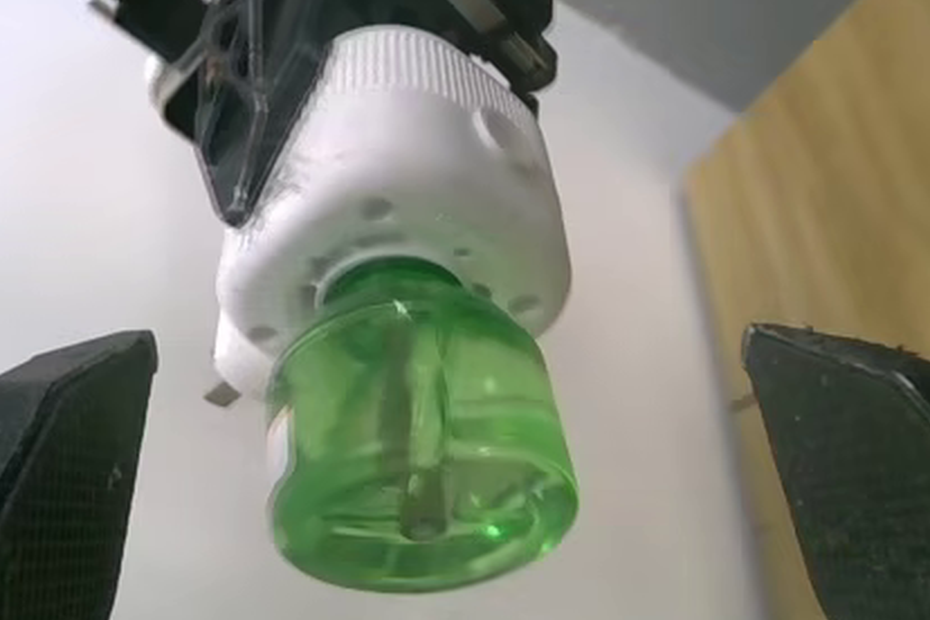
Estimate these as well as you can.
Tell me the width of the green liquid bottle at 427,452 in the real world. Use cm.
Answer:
Roughly 3.6 centimetres.
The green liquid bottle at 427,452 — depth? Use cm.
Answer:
Somewhere near 10.6 centimetres.
